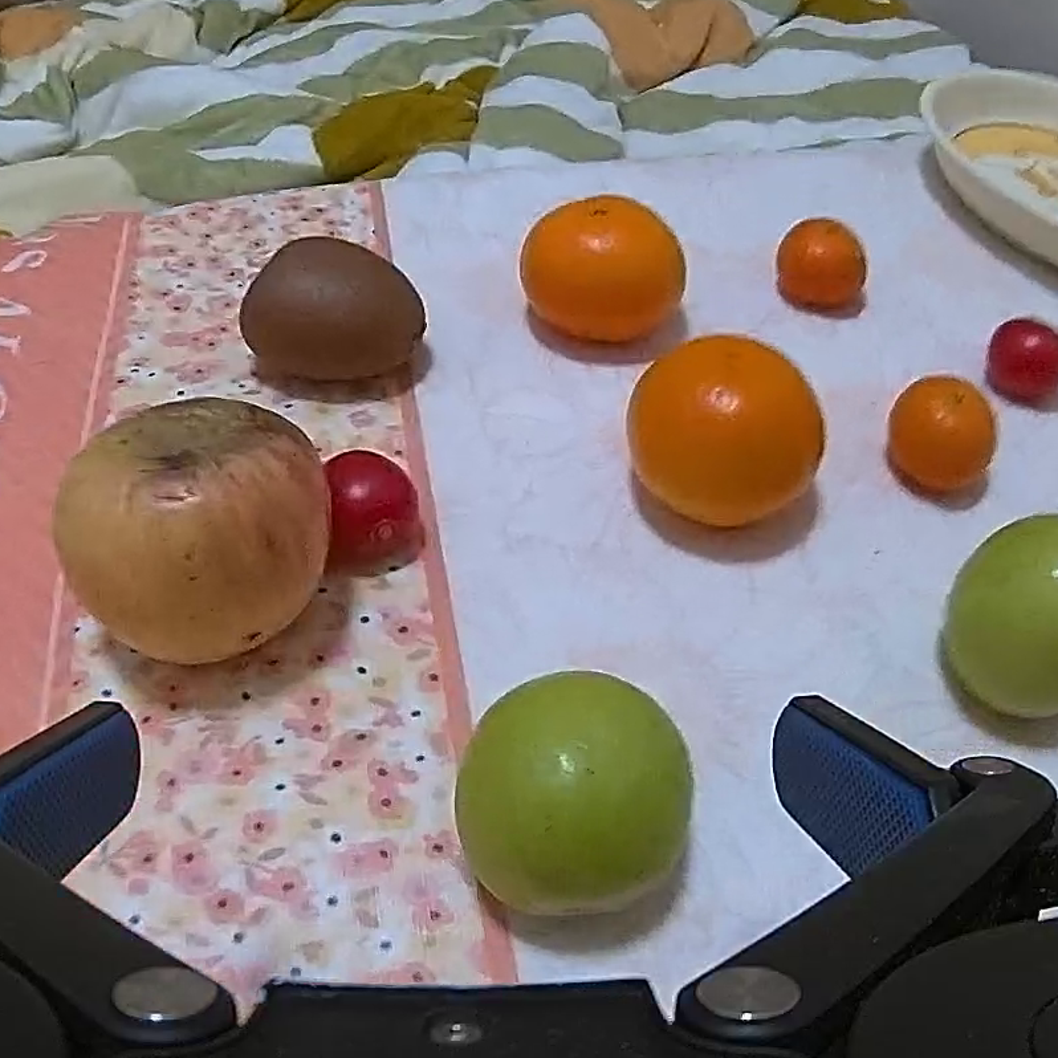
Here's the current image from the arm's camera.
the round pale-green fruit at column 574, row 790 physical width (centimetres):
4.9
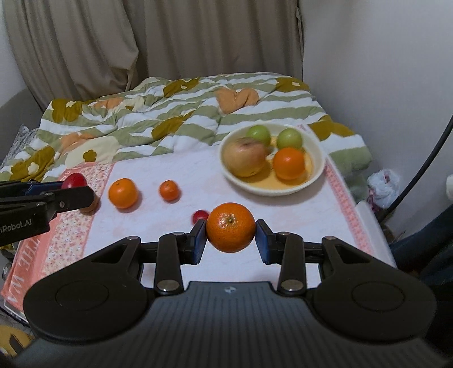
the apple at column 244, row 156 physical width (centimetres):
7.2
